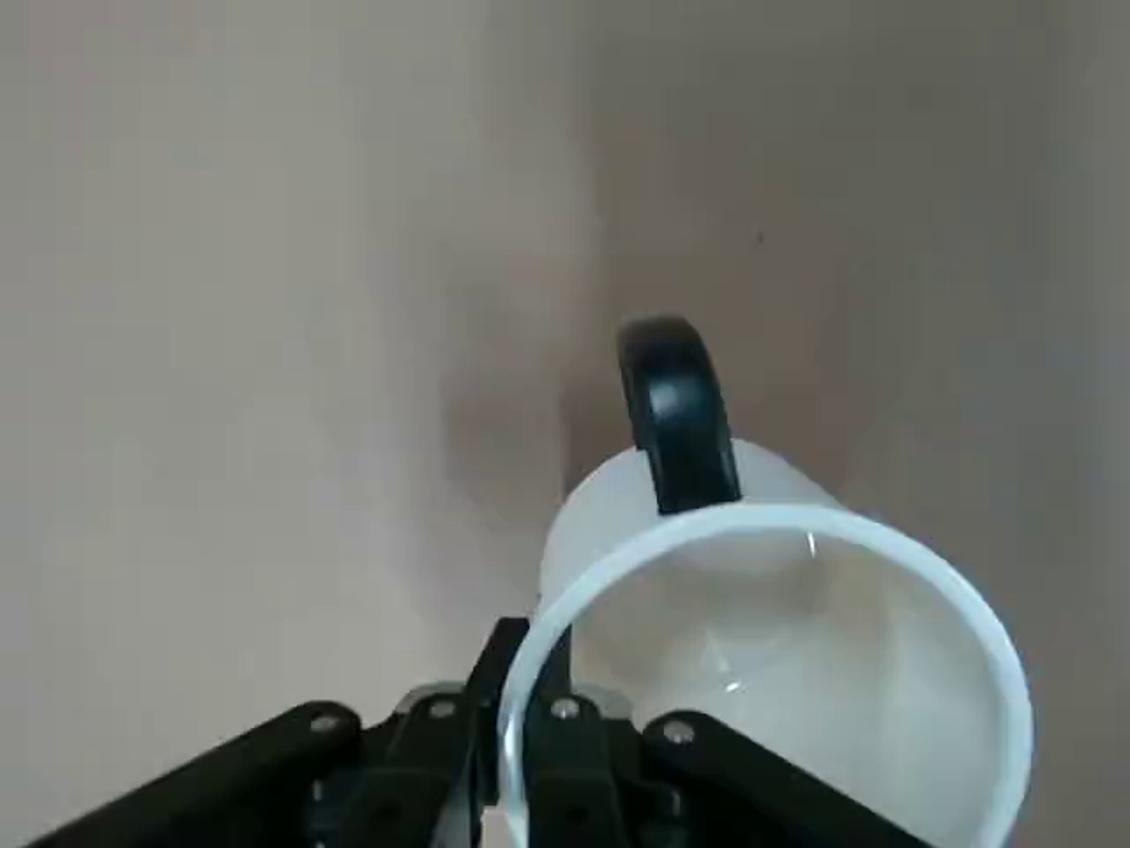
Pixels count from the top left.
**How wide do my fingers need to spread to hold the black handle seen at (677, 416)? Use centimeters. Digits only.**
1.6

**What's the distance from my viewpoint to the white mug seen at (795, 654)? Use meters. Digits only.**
0.184

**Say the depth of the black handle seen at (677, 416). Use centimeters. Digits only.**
12.0

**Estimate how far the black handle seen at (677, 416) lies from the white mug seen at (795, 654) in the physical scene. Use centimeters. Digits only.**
10.0

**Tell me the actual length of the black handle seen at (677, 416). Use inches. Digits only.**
1.4

